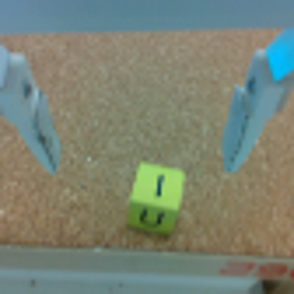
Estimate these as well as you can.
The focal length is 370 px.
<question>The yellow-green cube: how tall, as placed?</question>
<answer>I'd say 3.6 cm.</answer>
